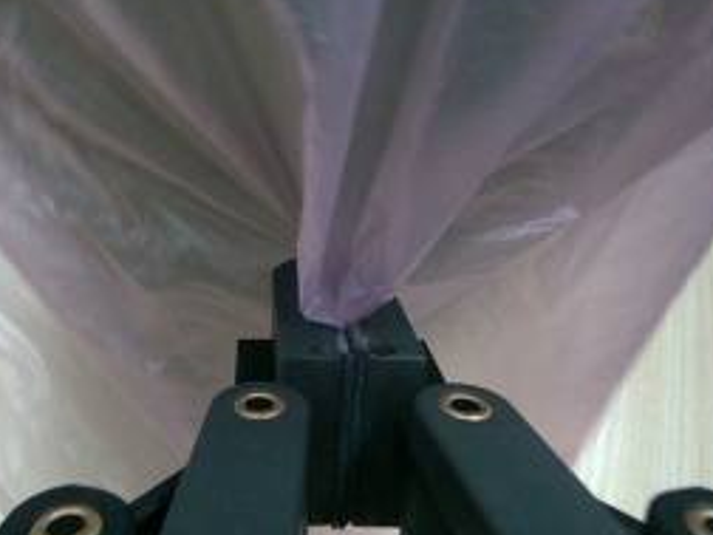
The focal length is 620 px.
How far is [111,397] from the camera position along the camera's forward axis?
20.5cm

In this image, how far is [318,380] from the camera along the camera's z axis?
0.080 m

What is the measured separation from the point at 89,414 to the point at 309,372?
5.99 inches

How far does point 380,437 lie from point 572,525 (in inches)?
1.21

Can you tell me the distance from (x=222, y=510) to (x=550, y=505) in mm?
29

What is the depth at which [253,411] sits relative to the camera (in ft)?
0.229

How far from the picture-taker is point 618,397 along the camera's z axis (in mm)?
251

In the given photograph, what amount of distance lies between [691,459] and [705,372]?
0.138 feet

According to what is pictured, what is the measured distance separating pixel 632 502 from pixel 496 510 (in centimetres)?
19.7

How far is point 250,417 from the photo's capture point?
0.067 m

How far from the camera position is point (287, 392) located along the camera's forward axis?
0.072m

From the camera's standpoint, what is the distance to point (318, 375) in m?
0.080

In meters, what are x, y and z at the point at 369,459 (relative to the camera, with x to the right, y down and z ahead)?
(0.001, 0.025, 0.082)

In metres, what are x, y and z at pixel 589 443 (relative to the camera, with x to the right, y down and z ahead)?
(0.083, 0.064, 0.236)

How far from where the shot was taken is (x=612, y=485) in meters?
0.228

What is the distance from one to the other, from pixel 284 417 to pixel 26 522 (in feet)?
0.090

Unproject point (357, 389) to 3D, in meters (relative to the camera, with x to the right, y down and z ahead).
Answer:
(0.000, 0.016, 0.081)

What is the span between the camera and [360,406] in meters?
0.081
